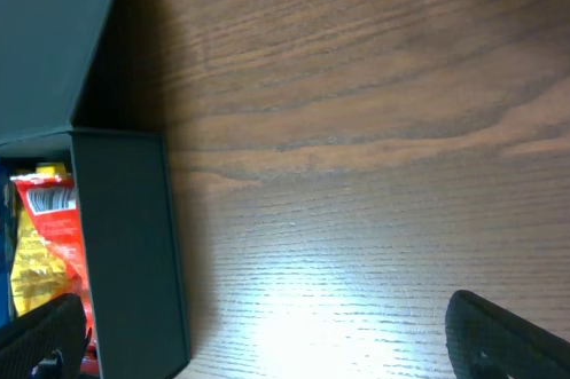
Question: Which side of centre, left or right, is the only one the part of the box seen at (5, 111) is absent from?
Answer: right

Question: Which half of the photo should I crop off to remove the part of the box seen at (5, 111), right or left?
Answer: left

